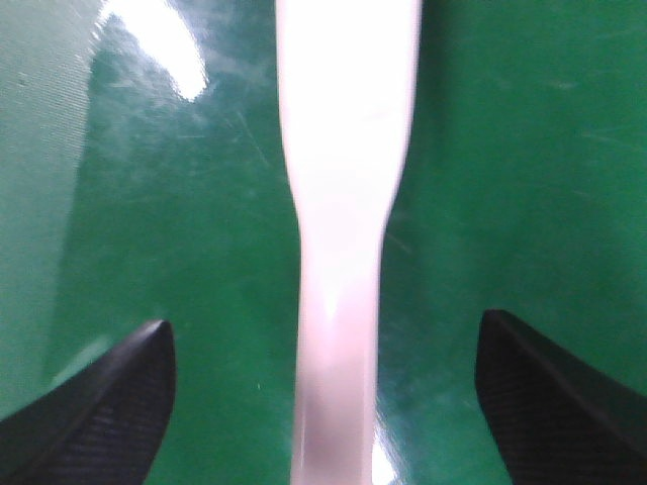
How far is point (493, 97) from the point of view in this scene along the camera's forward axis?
0.647 ft

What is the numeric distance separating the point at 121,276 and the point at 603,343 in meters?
0.216

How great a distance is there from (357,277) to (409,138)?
7.7cm

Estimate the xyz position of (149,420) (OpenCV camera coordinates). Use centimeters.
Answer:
(-3.7, 4.0, 10.3)

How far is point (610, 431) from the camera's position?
2.76 inches

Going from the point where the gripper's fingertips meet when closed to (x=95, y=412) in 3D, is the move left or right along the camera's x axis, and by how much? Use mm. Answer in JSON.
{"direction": "left", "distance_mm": 38}

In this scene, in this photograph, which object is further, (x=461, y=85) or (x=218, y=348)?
(x=218, y=348)

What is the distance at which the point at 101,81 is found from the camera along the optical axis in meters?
0.193

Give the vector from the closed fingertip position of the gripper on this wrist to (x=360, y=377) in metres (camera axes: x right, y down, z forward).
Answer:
(0.010, 0.015, 0.028)

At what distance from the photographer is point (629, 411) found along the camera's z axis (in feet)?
0.247

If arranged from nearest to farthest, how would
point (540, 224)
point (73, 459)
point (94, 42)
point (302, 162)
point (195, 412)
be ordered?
point (73, 459) → point (302, 162) → point (94, 42) → point (540, 224) → point (195, 412)

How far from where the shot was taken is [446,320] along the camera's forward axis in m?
0.224

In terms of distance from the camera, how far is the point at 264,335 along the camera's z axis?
22.6 cm

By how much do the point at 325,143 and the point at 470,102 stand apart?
82mm

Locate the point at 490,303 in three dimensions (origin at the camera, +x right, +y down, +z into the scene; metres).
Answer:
(0.072, 0.034, 0.221)

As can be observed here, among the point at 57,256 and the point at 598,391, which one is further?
the point at 57,256

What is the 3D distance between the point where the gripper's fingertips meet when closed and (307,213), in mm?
44

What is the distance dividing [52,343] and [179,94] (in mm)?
127

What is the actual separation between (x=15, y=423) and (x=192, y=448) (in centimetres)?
18.7

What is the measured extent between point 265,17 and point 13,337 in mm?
178

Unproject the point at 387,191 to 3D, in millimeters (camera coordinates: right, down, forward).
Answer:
(18, -11, 150)

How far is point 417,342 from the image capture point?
0.745 feet

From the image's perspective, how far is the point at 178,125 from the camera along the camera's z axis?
19.8 centimetres

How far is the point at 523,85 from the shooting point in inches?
7.72

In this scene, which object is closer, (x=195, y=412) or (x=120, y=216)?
(x=120, y=216)

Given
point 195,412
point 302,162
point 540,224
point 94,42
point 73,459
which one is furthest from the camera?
point 195,412

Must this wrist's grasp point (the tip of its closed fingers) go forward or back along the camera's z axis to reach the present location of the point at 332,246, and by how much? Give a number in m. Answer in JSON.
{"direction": "forward", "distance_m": 0.025}
